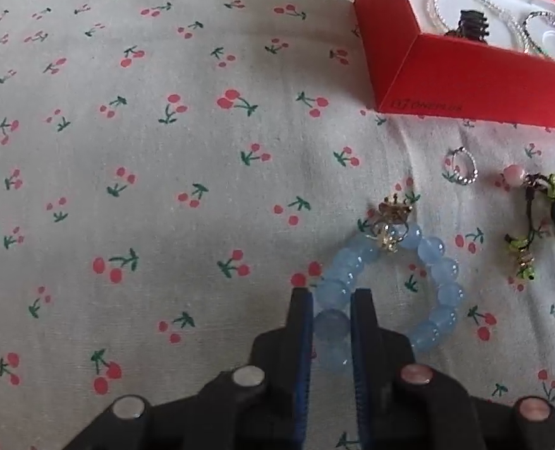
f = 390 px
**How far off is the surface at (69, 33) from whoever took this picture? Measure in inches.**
About 7.2 inches

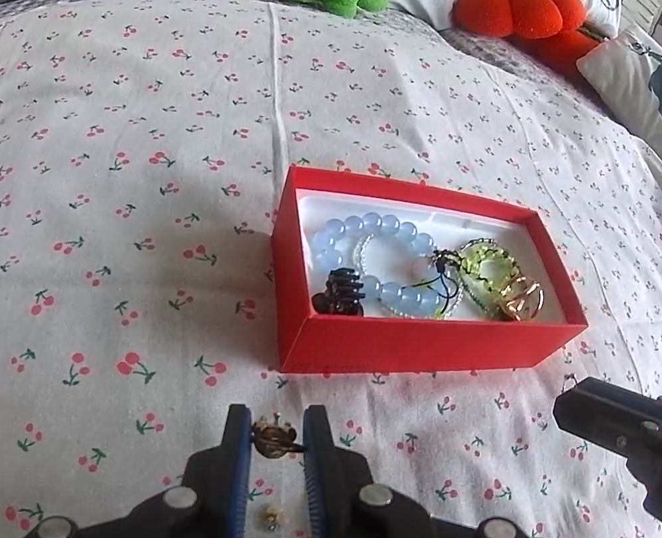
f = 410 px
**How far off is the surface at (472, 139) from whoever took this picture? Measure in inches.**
About 15.6 inches

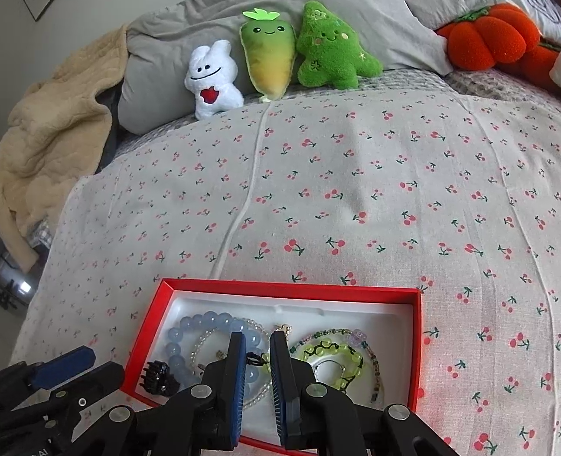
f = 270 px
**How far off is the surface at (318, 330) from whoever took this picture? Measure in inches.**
About 5.7 inches

